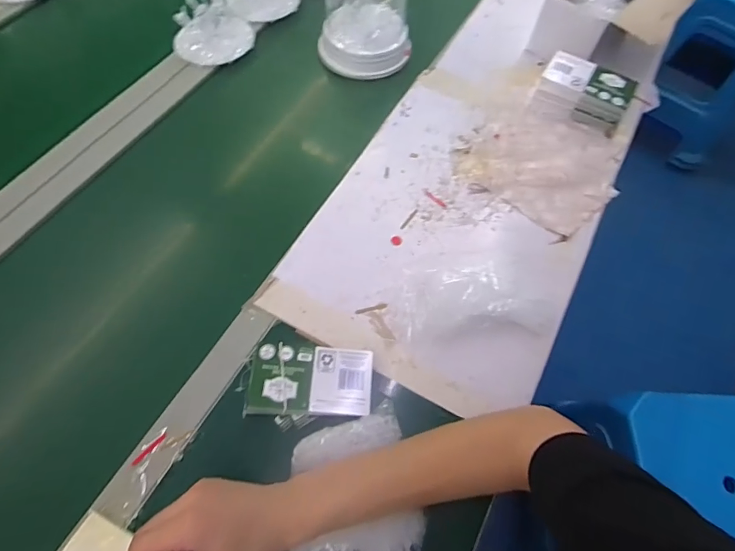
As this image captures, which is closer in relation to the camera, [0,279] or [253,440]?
[253,440]

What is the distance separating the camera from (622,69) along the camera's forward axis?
774 mm

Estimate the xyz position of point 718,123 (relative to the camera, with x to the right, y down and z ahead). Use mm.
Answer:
(1219, -526, 1540)

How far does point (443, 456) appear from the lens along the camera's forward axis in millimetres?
412

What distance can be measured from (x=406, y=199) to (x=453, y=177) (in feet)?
0.266

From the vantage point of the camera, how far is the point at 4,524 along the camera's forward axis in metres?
0.787

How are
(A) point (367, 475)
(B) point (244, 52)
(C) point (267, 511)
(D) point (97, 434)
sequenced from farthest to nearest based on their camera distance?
(D) point (97, 434), (B) point (244, 52), (A) point (367, 475), (C) point (267, 511)

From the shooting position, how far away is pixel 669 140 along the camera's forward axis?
71.63 inches

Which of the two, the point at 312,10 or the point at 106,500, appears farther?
the point at 312,10

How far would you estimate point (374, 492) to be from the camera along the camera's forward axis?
39.9 cm

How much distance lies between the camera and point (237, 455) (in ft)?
1.474

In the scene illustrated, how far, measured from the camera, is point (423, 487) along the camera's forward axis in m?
0.408

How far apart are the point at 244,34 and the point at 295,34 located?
10.2 cm

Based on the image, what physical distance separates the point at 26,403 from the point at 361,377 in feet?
2.183

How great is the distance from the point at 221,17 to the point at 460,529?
78.0 cm

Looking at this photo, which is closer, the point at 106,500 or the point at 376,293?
the point at 106,500

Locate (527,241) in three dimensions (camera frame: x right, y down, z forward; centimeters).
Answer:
(21.3, -4.5, 59.2)

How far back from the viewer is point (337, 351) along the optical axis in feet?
1.612

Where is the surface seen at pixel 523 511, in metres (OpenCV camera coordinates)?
(0.143, 0.217, 0.407)

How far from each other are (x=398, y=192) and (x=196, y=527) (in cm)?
45.8

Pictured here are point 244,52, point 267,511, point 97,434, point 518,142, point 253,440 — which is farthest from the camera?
point 97,434

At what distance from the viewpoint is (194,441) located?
0.459m

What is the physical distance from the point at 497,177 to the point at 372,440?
40.5 cm
